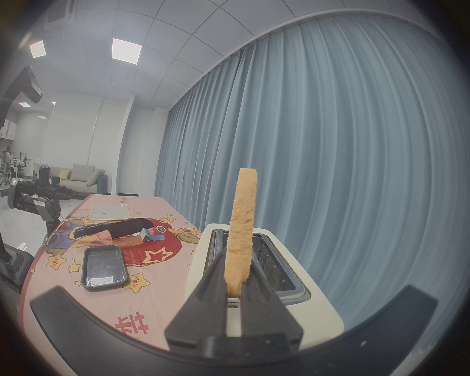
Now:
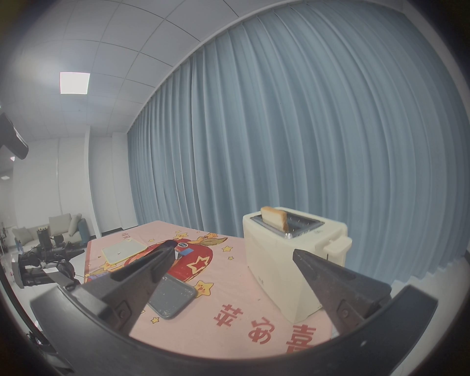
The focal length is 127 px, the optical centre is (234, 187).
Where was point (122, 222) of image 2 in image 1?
[139, 190]
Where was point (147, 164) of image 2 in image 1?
[177, 144]
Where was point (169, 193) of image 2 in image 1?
[187, 177]
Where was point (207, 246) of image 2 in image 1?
[181, 241]
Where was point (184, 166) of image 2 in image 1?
[207, 155]
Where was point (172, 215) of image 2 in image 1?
[184, 198]
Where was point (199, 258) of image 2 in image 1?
[162, 249]
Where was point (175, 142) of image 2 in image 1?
[206, 128]
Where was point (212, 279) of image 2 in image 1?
[153, 279]
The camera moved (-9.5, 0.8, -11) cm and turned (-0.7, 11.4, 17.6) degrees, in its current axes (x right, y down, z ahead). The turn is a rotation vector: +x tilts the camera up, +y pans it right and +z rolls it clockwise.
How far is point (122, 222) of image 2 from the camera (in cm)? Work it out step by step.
In image 1: (139, 190)
Lens distortion: too large to triangulate
Depth by eye ~ 283.5 cm
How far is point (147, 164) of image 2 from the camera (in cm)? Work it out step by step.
In image 1: (177, 144)
Lens distortion: too large to triangulate
Depth by eye ~ 212.9 cm
